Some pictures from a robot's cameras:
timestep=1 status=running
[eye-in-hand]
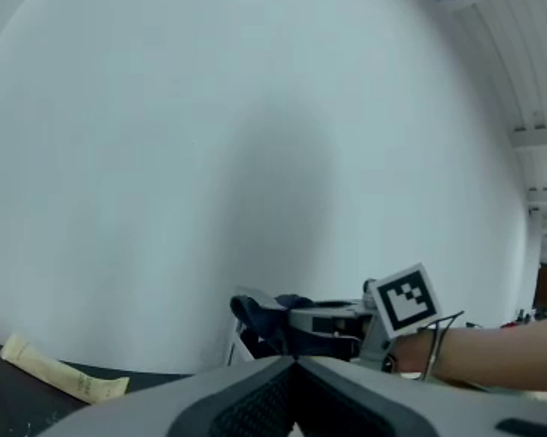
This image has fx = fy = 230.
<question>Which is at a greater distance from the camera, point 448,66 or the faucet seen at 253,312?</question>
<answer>Point 448,66 is more distant.</answer>
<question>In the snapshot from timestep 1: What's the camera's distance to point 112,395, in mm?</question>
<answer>The depth is 196 mm.</answer>
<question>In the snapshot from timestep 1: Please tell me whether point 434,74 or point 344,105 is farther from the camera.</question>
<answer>That would be point 434,74.</answer>
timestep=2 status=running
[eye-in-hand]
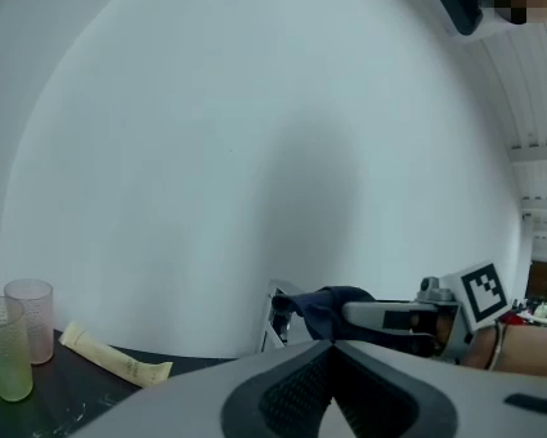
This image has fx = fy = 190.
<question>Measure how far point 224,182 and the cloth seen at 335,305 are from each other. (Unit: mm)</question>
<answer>The distance is about 276 mm.</answer>
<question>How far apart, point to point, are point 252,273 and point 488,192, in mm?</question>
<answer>Close to 1575 mm.</answer>
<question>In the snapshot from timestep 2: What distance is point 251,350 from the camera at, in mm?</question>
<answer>Approximately 353 mm.</answer>
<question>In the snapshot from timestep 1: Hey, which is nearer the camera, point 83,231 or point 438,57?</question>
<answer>That's point 83,231.</answer>
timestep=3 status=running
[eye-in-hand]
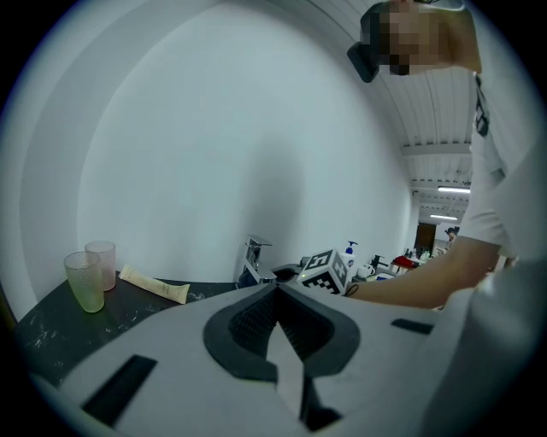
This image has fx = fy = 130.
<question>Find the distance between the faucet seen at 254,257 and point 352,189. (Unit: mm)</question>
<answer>Around 699 mm, point to point.</answer>
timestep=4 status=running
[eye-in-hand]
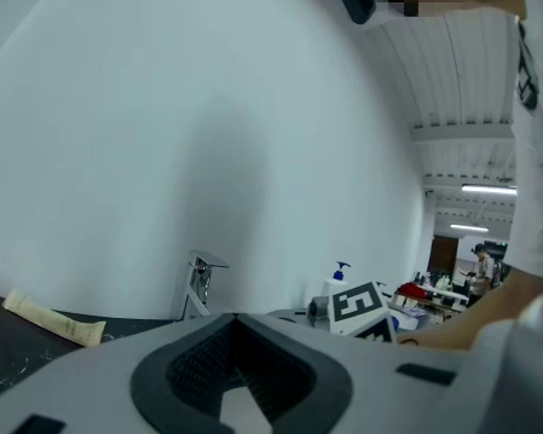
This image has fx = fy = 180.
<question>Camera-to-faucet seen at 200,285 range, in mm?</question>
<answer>Around 307 mm.</answer>
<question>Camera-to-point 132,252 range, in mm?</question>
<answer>It's 284 mm away.</answer>
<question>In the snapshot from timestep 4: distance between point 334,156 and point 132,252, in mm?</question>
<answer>It comes to 758 mm.</answer>
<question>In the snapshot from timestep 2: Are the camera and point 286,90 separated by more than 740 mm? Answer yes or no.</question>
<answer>no</answer>
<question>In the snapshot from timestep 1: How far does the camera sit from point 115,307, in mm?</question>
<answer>That's 296 mm.</answer>
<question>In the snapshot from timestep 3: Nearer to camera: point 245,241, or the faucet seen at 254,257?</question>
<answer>The faucet seen at 254,257 sits closer.</answer>
